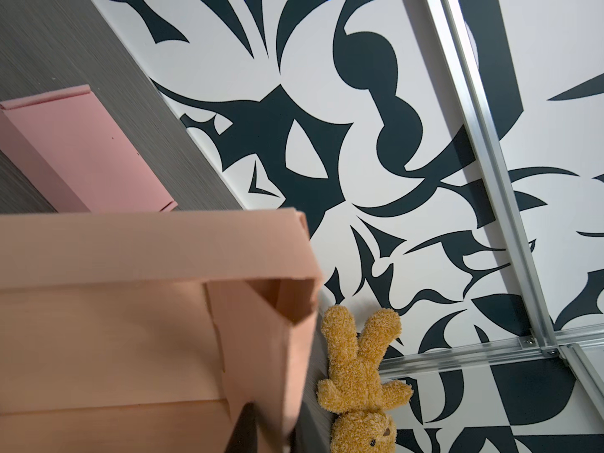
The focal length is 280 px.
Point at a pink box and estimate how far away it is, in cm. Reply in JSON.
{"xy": [57, 133], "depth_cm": 28.2}
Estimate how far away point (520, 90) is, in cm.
40.0
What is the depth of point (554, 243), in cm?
51.0
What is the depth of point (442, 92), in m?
0.429
